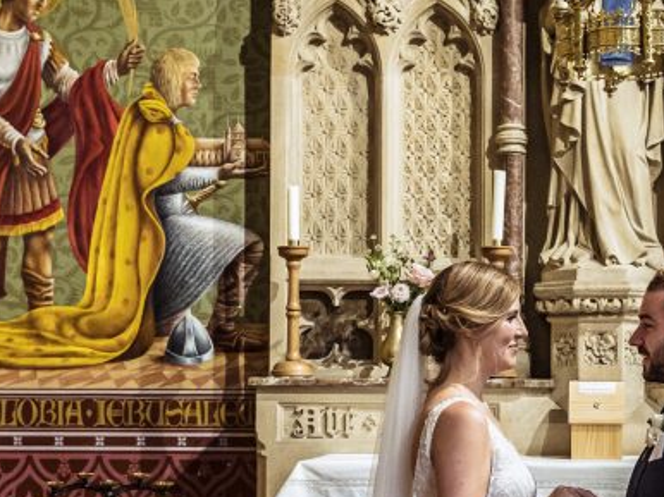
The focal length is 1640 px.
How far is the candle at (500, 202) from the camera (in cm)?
653.9
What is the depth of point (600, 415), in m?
6.117
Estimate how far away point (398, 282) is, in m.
6.535
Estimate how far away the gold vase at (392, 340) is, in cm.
659.0
